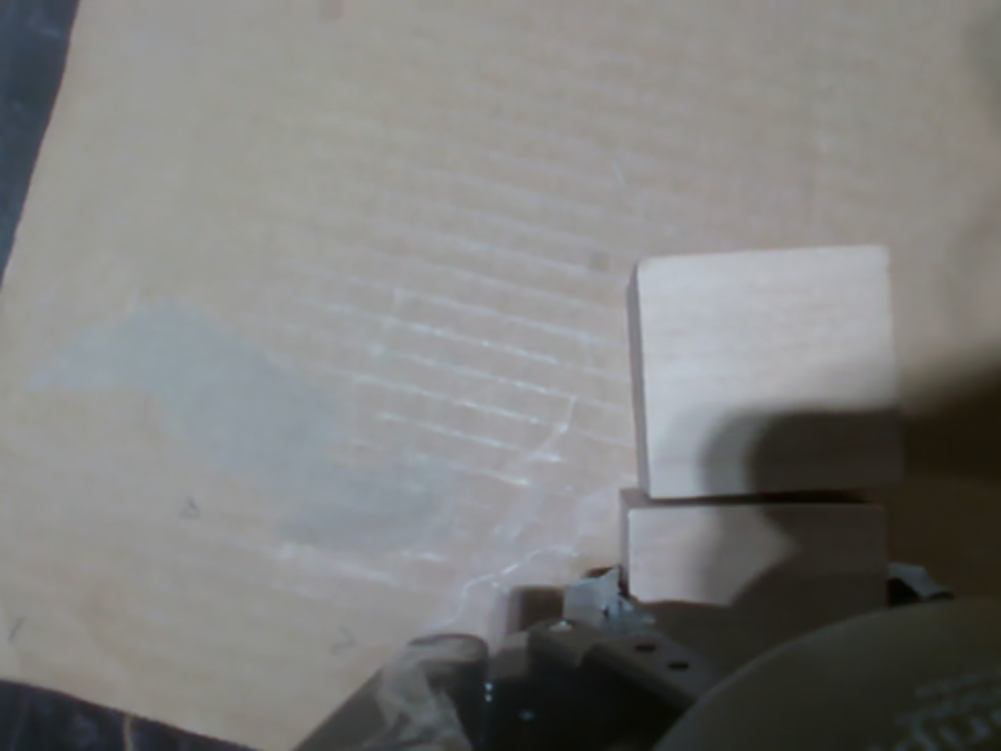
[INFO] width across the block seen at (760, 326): 5.2 centimetres
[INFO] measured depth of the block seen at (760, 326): 18.9 centimetres
